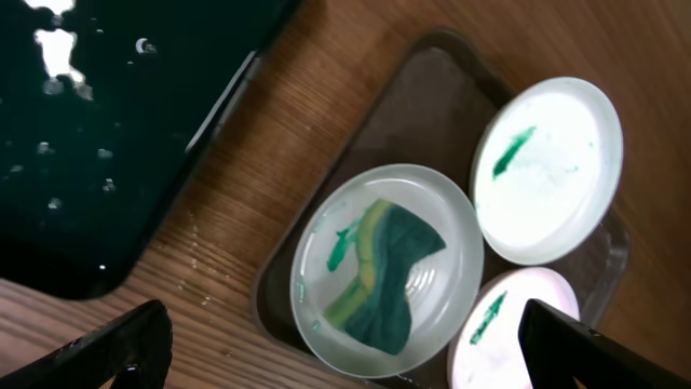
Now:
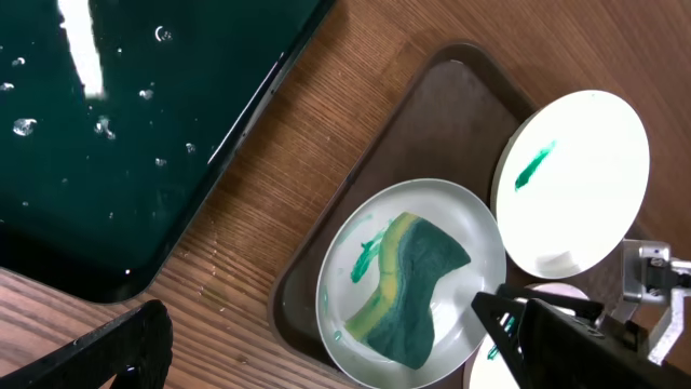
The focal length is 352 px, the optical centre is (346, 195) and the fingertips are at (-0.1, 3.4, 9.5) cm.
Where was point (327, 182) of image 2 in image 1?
[308, 172]
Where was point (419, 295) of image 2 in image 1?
[395, 281]
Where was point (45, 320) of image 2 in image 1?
[18, 319]
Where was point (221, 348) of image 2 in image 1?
[204, 342]
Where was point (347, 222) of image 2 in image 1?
[320, 209]
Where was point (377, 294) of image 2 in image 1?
[355, 282]
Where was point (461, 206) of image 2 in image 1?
[437, 192]
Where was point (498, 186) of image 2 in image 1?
[476, 172]
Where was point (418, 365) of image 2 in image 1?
[396, 351]
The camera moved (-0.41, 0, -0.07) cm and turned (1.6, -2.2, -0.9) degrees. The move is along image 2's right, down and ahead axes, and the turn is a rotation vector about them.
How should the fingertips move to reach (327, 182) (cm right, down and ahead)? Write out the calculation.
Same point in image 1: (308, 172)
Lens distortion: small
Without the rotation = (308, 172) rotated by (-1.6, 2.2, 0.9) degrees = (322, 181)
Disparity in x = 322 - 327 = -5 px, too small to triangulate
Estimated depth ≈ 27.9 cm
Right of the camera = (x - centre x) · depth / focal length = (327 - 346) · 27.9 / 352 = -1.5 cm
Down from the camera = (y - centre y) · depth / focal length = (182 - 195) · 27.9 / 352 = -1.0 cm
From the fingertips = (right, down, depth) - fingertips = (-1.5, -1.0, 27.9) - (-0.1, 3.4, 9.5) = (-1.4, -4.4, 18.4) cm
Between the fingers? no
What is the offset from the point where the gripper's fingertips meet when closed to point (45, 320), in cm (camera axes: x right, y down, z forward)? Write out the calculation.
Same point in image 1: (18, 319)
Lens distortion: small
Without the rotation = (18, 319) rotated by (-1.6, 2.2, 0.9) degrees = (37, 321)
Disparity in x = 37 - 45 = -8 px, too small to triangulate
Estimated depth ≈ 22.2 cm
Right of the camera ≈ -19.2 cm
Down from the camera ≈ 8.0 cm
From the fingertips = (right, down, depth) - fingertips = (-19.2, 8.0, 22.2) - (-0.1, 3.4, 9.5) = (-19.1, 4.6, 12.7) cm
Between the fingers? no
